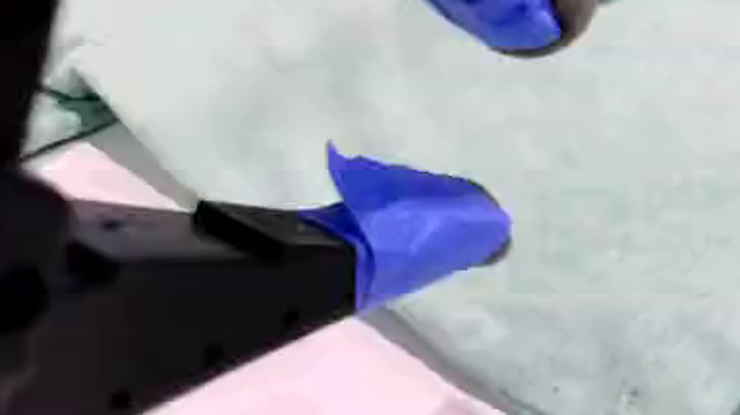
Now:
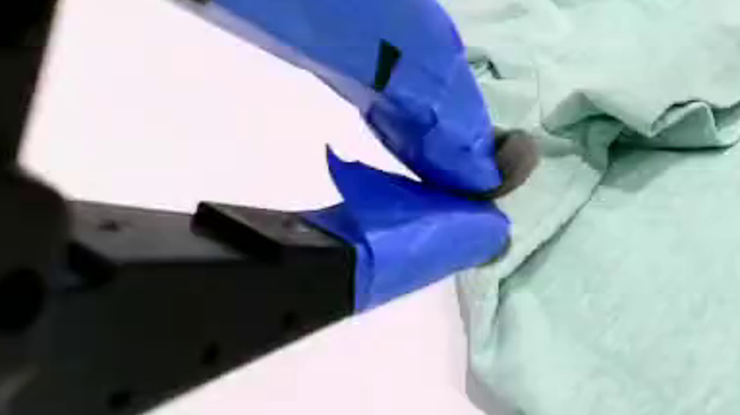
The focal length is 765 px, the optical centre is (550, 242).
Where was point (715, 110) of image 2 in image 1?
hidden
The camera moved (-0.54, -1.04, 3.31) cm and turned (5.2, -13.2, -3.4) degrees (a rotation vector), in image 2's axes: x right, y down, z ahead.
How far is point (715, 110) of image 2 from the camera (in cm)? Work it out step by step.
Match in image 1: hidden, so can't triangulate
Depth ≈ 17.4 cm
